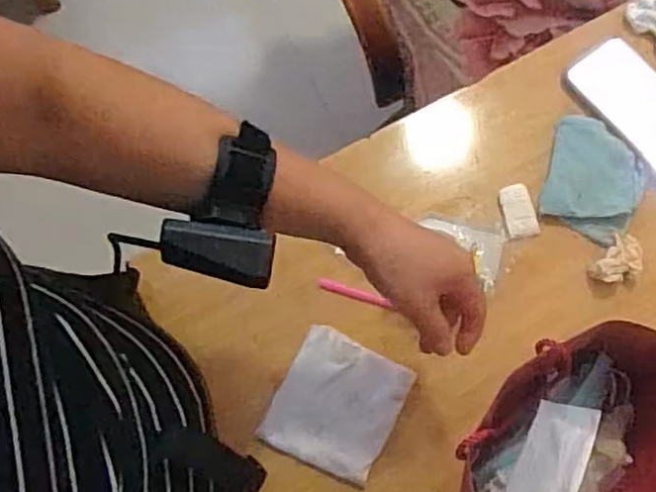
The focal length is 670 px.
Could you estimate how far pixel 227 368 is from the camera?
0.62 metres

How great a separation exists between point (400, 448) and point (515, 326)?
162 mm

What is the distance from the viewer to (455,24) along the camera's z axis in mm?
1082

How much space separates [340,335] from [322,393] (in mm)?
58

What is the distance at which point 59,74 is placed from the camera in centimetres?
37.5

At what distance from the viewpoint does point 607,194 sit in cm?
64.4

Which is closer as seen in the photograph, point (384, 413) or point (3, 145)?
point (3, 145)

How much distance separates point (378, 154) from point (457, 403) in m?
0.26

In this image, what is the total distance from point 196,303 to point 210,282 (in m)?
0.02

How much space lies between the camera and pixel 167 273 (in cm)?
66.4

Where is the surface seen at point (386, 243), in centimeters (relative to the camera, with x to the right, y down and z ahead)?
(3.8, -0.2, 43.5)

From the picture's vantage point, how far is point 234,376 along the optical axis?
62.0cm

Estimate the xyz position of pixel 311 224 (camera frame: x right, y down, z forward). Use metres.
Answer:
(-0.010, -0.013, 0.431)

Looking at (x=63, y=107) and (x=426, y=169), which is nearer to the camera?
(x=63, y=107)

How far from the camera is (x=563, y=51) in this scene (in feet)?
2.24

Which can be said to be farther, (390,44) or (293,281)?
(390,44)

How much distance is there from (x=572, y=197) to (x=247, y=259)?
36.7 cm

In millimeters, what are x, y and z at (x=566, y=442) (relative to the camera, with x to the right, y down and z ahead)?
(156, 129, 424)

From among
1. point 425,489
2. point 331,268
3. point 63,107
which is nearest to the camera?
point 63,107

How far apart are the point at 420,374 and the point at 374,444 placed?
3.00 inches

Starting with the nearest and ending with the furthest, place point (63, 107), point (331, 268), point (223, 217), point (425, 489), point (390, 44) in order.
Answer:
point (63, 107), point (223, 217), point (425, 489), point (331, 268), point (390, 44)

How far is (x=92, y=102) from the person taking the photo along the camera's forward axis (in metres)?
0.39

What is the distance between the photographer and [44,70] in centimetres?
37.2
